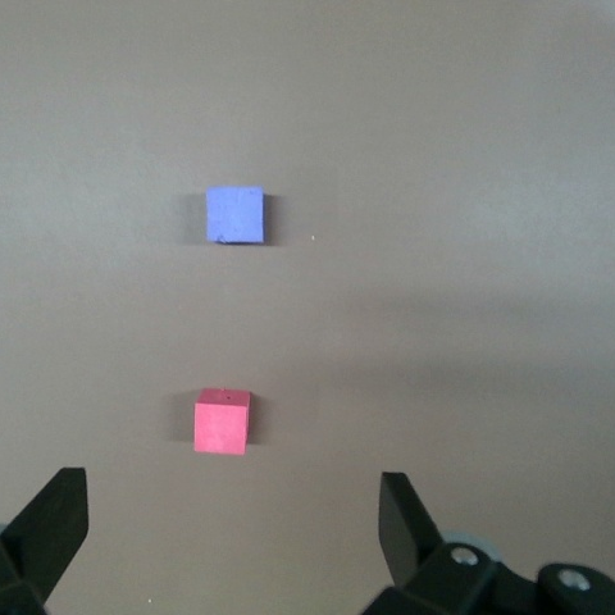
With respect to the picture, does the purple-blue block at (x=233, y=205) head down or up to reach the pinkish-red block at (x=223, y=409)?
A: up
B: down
B

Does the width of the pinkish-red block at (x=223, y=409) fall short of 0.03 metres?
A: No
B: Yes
A

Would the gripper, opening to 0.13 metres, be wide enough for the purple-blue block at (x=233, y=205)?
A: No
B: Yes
B

